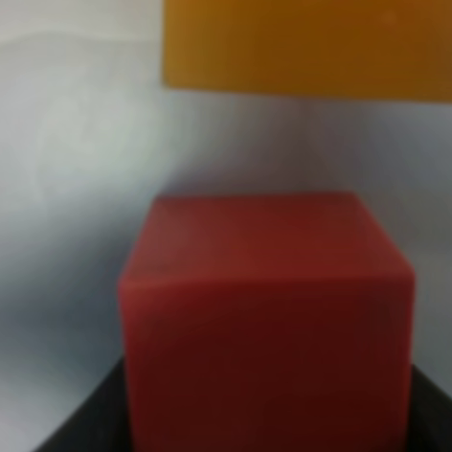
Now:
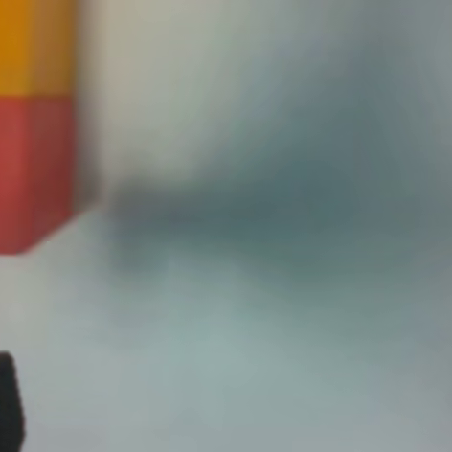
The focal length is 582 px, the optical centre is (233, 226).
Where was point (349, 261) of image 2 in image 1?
out of view
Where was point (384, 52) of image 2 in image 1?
out of view
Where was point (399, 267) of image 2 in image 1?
out of view
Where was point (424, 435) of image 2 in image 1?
out of view
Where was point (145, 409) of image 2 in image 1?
out of view
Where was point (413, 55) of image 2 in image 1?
out of view
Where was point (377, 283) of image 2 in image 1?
out of view
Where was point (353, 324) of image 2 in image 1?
out of view
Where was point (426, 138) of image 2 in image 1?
out of view
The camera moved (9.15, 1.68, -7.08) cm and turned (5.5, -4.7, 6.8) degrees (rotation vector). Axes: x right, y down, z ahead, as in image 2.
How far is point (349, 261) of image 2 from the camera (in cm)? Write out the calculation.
Match in image 1: out of view, so can't triangulate
Depth by eye ≈ 18.3 cm
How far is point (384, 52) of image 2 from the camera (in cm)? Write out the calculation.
Match in image 1: out of view, so can't triangulate
Depth by eye ≈ 16.9 cm
